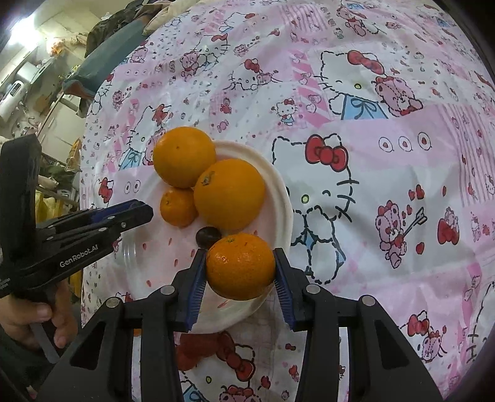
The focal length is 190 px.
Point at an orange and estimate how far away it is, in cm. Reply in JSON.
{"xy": [240, 267], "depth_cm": 9.4}
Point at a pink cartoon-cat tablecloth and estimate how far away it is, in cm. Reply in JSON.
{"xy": [387, 173], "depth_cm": 12.0}
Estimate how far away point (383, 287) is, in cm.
10.8
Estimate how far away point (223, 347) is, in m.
0.146
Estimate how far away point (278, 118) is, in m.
0.186
